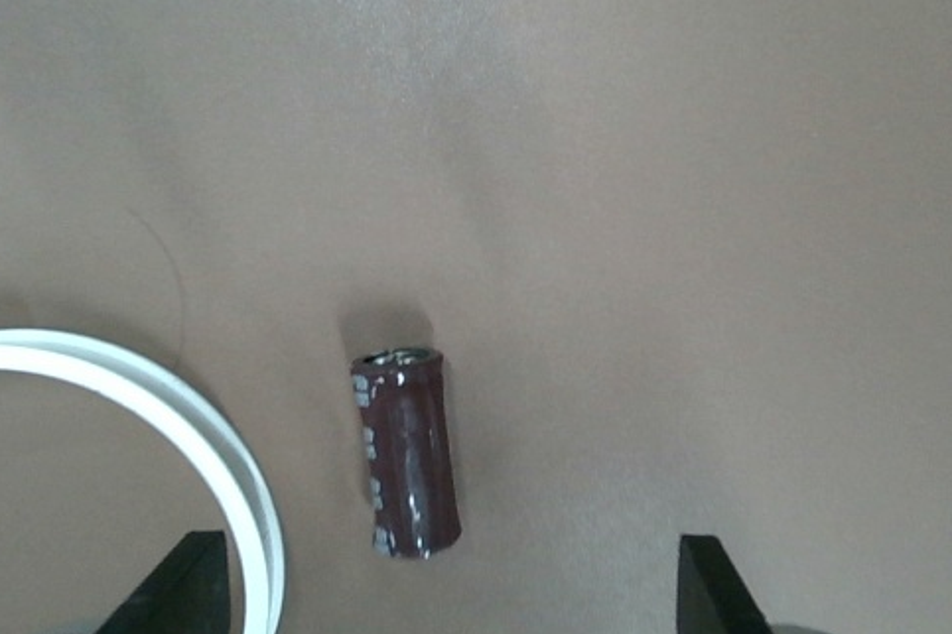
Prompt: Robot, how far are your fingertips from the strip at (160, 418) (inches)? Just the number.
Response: 4.6

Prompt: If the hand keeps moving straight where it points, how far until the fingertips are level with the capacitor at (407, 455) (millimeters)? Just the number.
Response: 71

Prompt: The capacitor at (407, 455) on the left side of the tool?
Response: Yes.

